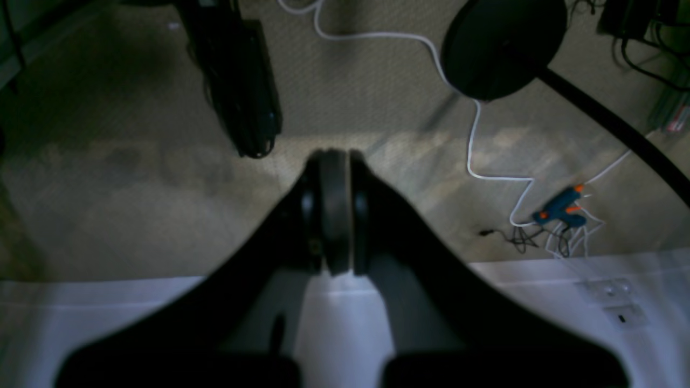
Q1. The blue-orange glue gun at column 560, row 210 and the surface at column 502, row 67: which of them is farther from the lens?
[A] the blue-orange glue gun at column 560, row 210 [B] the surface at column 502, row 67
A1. A

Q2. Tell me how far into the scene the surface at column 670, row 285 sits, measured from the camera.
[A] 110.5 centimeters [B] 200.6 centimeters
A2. A

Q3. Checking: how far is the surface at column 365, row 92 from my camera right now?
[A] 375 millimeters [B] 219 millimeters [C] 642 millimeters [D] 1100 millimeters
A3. C

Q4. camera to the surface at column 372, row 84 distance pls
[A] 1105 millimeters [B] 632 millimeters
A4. B

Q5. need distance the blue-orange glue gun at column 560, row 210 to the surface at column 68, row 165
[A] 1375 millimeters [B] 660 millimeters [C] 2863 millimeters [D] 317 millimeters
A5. A

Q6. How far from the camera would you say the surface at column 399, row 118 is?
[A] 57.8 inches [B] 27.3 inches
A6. B

